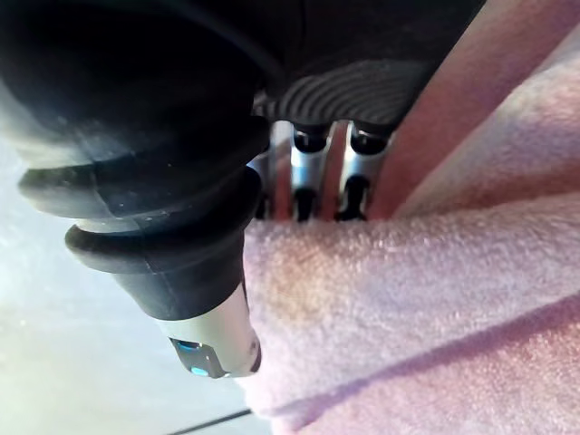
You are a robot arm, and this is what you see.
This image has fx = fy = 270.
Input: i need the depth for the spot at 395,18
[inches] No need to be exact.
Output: 2
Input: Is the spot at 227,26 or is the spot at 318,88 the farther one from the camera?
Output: spot at 318,88
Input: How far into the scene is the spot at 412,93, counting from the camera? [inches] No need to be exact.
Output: 3
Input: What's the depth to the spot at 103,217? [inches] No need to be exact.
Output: 2
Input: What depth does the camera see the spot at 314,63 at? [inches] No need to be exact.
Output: 2
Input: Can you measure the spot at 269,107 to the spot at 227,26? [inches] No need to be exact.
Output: 1
